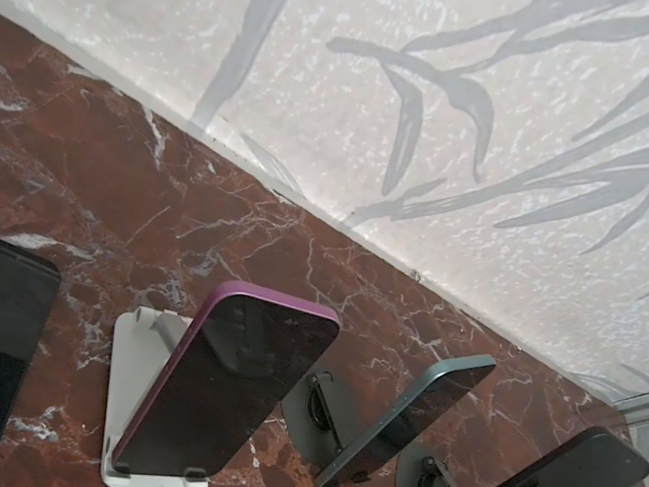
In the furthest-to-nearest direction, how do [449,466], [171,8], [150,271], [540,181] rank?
[540,181] > [449,466] > [171,8] > [150,271]

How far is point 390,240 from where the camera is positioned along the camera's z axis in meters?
0.602

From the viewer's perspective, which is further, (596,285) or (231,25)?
(596,285)

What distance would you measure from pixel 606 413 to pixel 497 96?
531 mm

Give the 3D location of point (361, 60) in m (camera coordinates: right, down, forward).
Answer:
(0.029, -0.148, 0.451)

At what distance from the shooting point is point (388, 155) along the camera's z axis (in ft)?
1.706

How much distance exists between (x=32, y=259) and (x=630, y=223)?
23.47 inches

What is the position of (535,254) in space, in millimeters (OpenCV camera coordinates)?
(246, 17, 615)

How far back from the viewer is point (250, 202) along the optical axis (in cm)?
46.2

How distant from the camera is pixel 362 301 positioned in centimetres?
50.4

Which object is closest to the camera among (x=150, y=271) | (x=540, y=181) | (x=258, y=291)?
(x=258, y=291)

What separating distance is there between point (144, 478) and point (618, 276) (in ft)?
1.973

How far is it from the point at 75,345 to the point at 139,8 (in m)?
0.282

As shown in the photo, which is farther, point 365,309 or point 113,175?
point 365,309

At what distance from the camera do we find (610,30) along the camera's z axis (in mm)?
438

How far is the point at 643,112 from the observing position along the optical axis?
1.602 ft

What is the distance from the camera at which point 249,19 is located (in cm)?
42.4

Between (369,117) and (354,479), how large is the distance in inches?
12.29

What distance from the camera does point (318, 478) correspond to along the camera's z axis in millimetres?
348

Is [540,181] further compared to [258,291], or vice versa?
[540,181]

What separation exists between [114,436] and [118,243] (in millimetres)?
140

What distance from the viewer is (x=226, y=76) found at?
45.8 cm

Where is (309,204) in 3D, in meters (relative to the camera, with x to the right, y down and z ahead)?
(-0.020, -0.038, 0.549)
